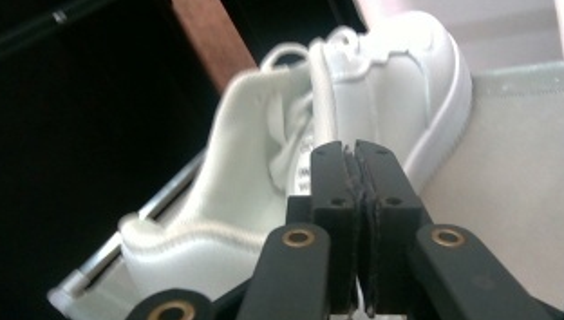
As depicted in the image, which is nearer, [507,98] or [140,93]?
[507,98]

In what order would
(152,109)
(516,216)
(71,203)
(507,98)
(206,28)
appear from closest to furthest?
(516,216), (507,98), (71,203), (152,109), (206,28)

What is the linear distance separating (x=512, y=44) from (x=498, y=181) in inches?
59.49

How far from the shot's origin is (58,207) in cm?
110.1

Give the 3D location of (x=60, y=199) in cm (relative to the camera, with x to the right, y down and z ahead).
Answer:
(-58.8, 10.6, 110.1)

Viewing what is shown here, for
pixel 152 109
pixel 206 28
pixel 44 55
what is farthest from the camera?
pixel 206 28

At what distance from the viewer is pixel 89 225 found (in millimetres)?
1153

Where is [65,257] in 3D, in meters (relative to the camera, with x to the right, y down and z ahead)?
(-0.584, 0.265, 1.123)

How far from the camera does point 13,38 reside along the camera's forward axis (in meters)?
0.957

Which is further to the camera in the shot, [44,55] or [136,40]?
[136,40]

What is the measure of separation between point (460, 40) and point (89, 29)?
1.314 metres

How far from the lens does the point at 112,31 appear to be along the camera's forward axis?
44.79 inches

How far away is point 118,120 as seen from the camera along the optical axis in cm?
117.8

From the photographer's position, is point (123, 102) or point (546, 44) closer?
point (123, 102)

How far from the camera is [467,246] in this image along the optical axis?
68mm

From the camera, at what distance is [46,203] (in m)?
1.083

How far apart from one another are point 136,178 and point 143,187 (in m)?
0.037

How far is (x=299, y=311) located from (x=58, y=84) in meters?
1.179

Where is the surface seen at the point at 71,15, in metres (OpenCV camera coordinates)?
(-0.523, -0.362, 1.015)

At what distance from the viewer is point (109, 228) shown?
1185 millimetres

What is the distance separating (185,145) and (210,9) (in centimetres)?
47.7

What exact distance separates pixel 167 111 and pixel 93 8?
14.02 inches

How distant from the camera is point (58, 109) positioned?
1070mm
